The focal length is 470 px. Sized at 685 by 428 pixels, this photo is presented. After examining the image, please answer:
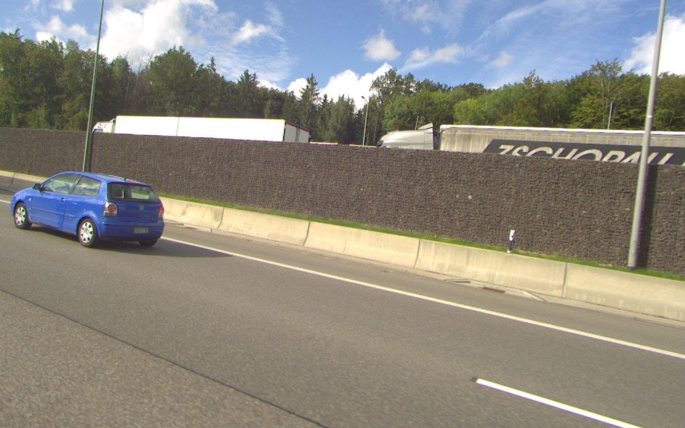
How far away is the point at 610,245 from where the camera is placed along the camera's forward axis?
46.4 ft

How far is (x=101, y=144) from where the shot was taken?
2506 cm

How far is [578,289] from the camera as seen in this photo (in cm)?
1103

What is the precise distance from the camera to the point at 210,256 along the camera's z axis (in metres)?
10.2

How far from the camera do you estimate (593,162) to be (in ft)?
47.0

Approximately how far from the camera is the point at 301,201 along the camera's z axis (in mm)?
18999

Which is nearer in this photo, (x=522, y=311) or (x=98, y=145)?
(x=522, y=311)

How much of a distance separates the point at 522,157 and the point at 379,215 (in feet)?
17.1

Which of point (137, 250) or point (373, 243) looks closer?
point (137, 250)

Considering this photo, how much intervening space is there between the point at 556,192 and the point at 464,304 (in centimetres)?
779

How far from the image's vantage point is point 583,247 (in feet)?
47.3

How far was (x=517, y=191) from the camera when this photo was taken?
1524cm

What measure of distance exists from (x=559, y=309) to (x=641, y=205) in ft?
18.5

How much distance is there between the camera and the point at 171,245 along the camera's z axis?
9099 mm

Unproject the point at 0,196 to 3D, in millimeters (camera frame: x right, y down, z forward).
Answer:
(-14017, -705, 18177)

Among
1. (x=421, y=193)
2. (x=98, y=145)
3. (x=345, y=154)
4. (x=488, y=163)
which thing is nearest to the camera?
(x=488, y=163)

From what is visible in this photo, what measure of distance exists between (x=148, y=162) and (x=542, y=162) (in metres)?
18.2

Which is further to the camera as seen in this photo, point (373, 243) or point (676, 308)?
point (373, 243)

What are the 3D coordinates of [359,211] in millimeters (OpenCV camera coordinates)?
(598, -102, 17811)

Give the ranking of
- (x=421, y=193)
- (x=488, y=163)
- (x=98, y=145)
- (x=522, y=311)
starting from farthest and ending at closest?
(x=98, y=145) > (x=421, y=193) > (x=488, y=163) > (x=522, y=311)

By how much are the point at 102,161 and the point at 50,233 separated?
1727cm

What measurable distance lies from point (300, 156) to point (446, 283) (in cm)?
966

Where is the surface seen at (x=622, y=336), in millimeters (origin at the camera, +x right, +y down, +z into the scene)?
(4499, 1898, 7924)
